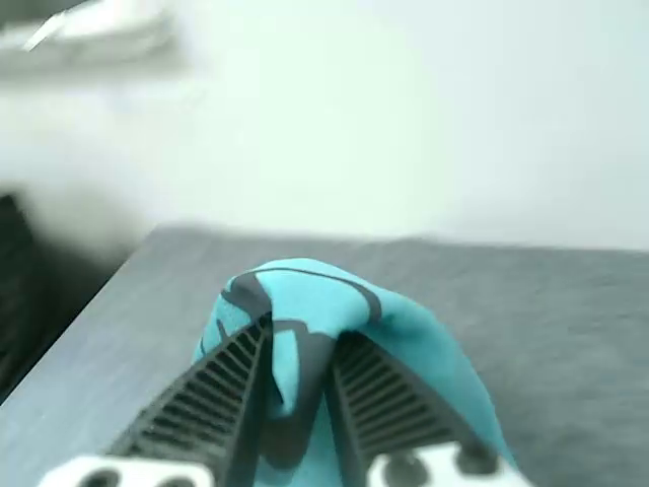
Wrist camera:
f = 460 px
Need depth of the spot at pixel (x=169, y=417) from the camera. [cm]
8.8 centimeters
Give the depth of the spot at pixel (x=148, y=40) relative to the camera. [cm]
42.6 centimeters
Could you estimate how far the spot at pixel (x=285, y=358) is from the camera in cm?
11.6 centimeters
